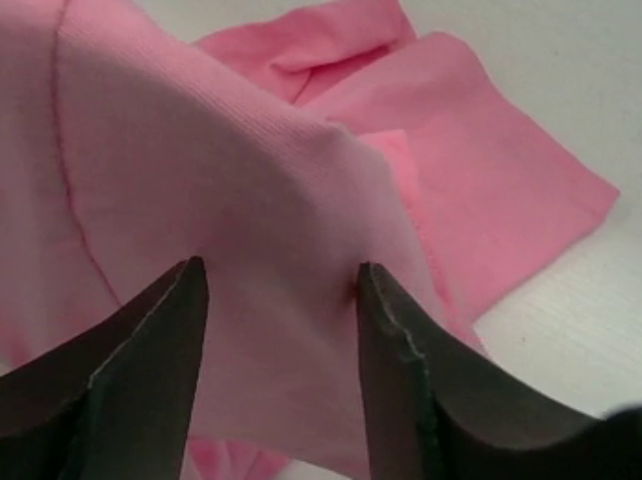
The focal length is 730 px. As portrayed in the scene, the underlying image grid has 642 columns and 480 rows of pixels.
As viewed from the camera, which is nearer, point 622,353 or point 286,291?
point 286,291

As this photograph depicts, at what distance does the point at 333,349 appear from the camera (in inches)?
6.90

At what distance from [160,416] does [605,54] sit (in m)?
0.430

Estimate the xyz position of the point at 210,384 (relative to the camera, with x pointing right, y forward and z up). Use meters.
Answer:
(-0.031, 0.204, -0.040)

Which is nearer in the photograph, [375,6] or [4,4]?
[4,4]

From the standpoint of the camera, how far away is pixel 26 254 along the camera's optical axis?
17.2 cm

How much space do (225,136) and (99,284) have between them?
0.068 meters

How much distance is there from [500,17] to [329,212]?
0.382 metres

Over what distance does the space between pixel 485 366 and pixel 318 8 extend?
0.382 m

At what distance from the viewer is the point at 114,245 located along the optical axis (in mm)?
162

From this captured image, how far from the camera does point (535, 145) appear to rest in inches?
17.13

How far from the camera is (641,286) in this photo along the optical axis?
0.399 m

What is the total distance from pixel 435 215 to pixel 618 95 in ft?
0.465

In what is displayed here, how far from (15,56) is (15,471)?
0.089m

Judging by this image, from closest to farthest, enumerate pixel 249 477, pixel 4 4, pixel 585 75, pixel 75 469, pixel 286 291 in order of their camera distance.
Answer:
pixel 75 469, pixel 4 4, pixel 286 291, pixel 249 477, pixel 585 75

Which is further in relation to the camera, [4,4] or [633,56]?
[633,56]

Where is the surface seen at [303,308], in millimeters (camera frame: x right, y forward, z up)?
(-4, 163, -15)

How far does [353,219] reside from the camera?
0.144m

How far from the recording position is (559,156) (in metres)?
0.431

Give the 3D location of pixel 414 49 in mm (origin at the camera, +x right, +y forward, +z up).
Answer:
(57, 438, 117)

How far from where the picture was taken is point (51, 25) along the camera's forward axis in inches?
4.75

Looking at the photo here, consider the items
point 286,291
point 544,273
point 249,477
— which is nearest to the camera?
point 286,291

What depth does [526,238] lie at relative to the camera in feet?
1.356
